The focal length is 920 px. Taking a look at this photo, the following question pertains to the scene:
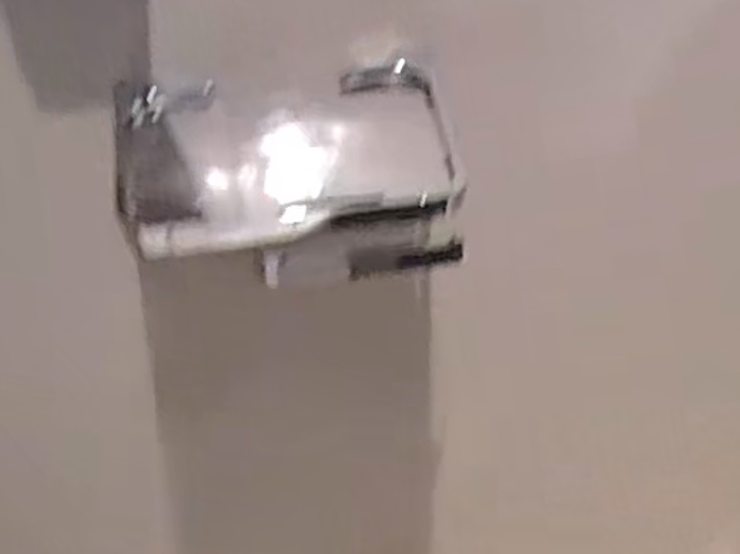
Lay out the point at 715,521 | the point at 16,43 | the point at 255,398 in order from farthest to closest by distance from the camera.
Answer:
1. the point at 715,521
2. the point at 255,398
3. the point at 16,43

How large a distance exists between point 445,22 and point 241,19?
12.9 centimetres

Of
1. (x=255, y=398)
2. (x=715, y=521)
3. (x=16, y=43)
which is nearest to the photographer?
(x=16, y=43)

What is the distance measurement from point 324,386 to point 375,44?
1.105 feet

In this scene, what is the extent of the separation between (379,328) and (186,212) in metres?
0.249

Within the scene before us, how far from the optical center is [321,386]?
815 millimetres

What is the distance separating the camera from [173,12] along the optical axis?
53.8 cm

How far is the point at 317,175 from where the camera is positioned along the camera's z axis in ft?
1.907

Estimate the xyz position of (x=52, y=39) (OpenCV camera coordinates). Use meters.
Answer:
(-0.190, -0.143, 0.549)

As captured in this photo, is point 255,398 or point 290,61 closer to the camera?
point 290,61

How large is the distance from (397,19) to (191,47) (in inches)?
5.09

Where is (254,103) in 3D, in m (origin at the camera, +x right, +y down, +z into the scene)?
(-0.075, -0.112, 0.593)

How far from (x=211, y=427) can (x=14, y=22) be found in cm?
40.7

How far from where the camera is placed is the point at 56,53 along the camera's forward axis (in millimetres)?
558

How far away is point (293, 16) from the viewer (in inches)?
22.25

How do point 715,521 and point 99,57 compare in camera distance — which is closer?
point 99,57

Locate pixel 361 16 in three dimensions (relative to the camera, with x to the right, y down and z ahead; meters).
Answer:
(-0.005, -0.163, 0.576)

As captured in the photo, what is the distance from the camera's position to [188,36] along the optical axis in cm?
55.2

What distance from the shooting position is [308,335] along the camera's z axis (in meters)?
0.766

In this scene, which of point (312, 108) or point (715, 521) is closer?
point (312, 108)

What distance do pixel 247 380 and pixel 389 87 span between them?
31.7 centimetres

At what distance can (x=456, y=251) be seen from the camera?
0.625 metres

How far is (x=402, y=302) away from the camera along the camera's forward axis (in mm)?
750
